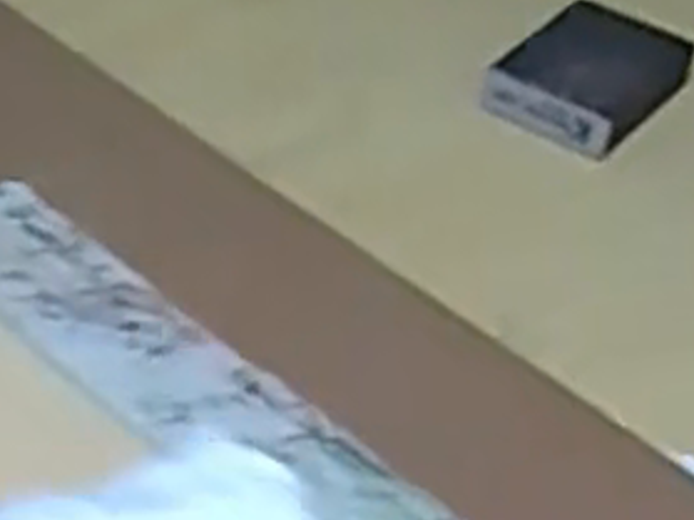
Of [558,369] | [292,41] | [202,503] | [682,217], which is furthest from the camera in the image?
[292,41]

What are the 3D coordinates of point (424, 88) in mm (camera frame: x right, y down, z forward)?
(38, -87, 929)

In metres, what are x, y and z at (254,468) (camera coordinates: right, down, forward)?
(-0.023, 0.051, 0.450)

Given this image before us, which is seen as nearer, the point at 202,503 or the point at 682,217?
the point at 202,503

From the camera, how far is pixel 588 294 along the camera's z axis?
2.691ft

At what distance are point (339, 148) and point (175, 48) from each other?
5.68 inches

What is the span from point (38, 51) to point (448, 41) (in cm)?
22.0

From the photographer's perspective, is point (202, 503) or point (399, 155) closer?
point (202, 503)

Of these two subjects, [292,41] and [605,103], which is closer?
[605,103]

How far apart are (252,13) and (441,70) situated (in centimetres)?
13.7

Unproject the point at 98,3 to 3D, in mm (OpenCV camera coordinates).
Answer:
(-137, -142, 998)

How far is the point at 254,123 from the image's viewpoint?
3.020ft

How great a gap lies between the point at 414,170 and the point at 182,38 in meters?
0.192

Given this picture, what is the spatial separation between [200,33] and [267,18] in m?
0.042

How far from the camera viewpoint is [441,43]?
96.5 cm

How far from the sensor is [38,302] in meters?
0.590

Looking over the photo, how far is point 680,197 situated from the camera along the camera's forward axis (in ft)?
2.897

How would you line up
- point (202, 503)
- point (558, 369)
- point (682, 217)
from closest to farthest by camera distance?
point (202, 503) → point (558, 369) → point (682, 217)

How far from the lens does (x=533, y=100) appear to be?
2.987 ft

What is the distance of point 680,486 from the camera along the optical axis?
724 mm

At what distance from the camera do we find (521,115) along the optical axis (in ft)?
2.990

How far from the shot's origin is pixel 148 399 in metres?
0.561

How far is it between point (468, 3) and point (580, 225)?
0.184 metres
